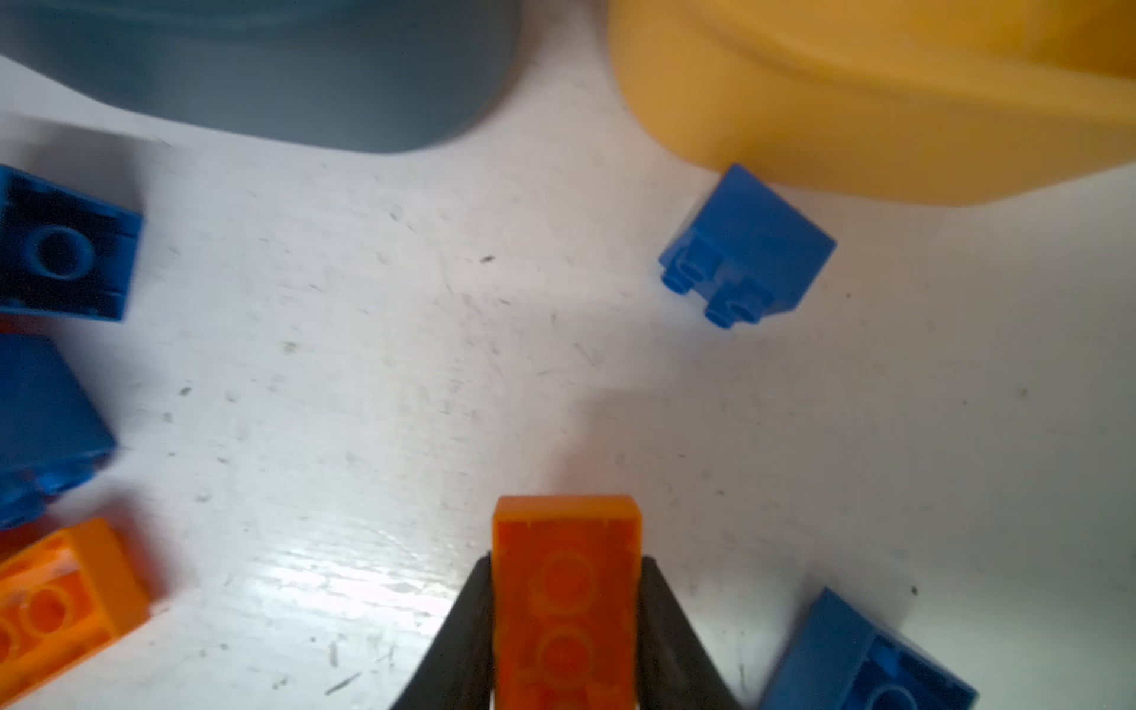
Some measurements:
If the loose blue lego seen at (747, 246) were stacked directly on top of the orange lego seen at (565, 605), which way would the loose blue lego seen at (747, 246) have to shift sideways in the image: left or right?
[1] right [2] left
[2]
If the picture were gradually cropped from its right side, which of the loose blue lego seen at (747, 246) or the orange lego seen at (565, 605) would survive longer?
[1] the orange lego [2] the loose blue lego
[1]
